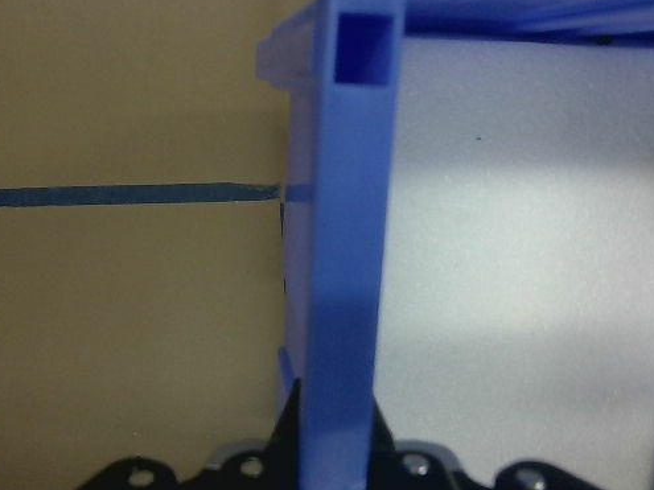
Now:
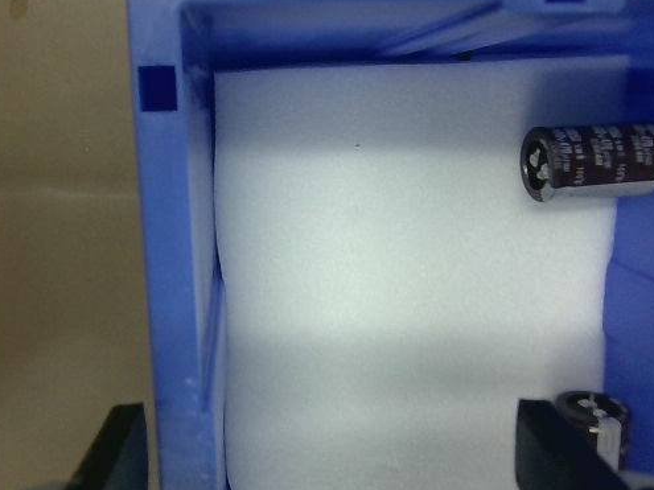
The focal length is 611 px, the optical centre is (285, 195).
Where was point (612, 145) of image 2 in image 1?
out of view
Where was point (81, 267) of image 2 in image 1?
out of view
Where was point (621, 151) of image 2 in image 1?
out of view
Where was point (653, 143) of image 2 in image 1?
out of view
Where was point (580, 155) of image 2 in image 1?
out of view
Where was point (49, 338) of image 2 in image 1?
out of view
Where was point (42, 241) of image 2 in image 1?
out of view
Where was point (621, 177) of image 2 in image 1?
out of view
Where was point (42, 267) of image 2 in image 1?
out of view
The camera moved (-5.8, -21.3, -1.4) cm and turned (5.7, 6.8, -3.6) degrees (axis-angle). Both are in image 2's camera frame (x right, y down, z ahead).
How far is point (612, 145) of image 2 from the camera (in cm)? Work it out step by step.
Same point in image 1: out of view, so can't triangulate
Depth ~ 23.6 cm
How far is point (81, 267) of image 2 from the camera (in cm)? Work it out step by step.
Same point in image 1: out of view, so can't triangulate
Depth ~ 27.8 cm
